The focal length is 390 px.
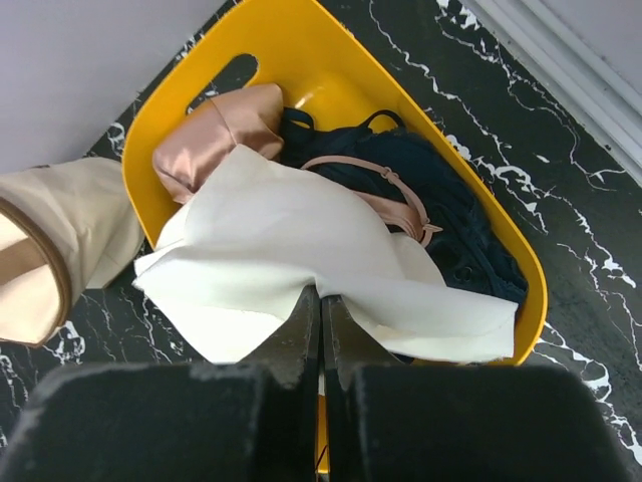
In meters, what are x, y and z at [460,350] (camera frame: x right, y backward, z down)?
(0.051, -0.147, 0.040)

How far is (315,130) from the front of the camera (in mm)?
378

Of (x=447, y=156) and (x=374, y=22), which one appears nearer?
(x=447, y=156)

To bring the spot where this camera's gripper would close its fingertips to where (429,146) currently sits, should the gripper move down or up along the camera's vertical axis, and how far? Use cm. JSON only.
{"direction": "up", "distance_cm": 8.4}

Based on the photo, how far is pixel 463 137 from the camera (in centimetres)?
33.8

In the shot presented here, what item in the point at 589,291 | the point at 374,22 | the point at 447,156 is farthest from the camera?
the point at 374,22

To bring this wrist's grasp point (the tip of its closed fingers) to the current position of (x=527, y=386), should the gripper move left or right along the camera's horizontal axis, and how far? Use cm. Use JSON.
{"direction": "right", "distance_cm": 1.8}

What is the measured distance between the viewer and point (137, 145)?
0.325 m

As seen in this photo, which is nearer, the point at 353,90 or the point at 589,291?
the point at 589,291

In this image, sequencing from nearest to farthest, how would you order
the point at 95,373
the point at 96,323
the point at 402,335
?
the point at 95,373 < the point at 402,335 < the point at 96,323

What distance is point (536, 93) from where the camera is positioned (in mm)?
320

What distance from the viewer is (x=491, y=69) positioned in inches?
13.11

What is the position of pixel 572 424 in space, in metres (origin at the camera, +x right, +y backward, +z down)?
(0.019, -0.030, 0.014)

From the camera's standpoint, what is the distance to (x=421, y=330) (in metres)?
0.144

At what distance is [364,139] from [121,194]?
272 mm

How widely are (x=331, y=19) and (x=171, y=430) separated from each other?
0.283 metres

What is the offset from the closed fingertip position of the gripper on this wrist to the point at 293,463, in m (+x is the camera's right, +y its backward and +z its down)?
(-0.003, 0.090, 0.014)

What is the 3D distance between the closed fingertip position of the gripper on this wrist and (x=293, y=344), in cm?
6.0

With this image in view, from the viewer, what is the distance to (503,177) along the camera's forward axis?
1.063 feet

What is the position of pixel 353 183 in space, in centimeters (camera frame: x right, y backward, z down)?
(2.1, -28.6, -4.5)

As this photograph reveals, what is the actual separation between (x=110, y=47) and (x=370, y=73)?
0.315m

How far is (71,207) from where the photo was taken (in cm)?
36.1

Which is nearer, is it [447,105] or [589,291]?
[589,291]

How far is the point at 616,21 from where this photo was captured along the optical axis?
280mm

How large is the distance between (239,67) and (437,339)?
1.047 ft

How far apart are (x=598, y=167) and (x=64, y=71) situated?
0.515 m

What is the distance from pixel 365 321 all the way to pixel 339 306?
2.6 centimetres
